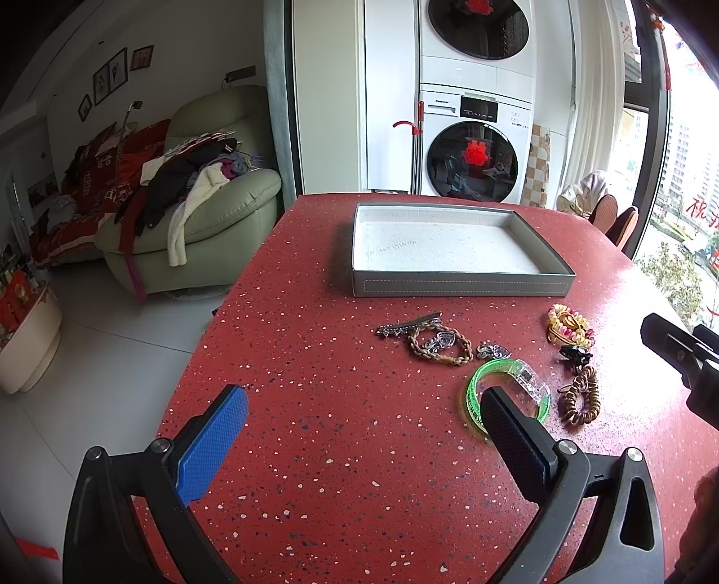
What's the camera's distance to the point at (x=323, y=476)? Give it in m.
0.165 m
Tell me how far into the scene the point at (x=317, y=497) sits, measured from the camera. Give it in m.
0.153 m
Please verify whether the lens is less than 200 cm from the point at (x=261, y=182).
yes
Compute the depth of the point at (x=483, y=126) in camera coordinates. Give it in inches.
41.4 in
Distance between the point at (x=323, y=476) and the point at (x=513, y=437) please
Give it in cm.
13.9 cm
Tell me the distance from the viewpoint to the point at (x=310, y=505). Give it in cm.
14.9 cm
